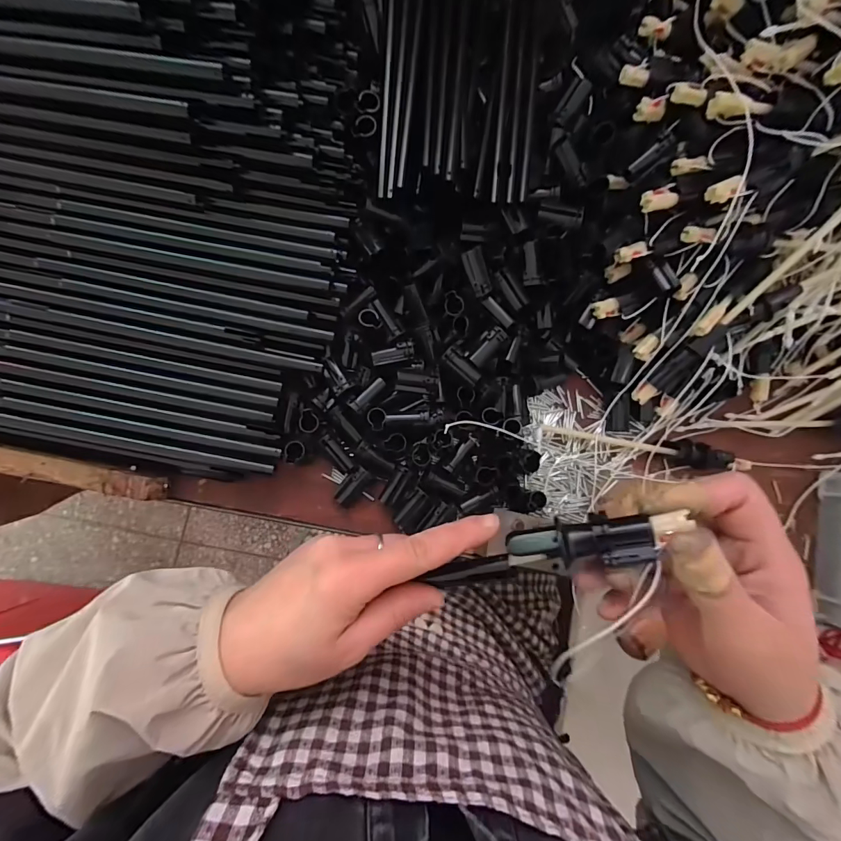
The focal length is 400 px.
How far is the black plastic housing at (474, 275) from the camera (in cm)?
31.1
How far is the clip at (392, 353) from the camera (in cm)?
32.8
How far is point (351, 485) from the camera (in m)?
0.33
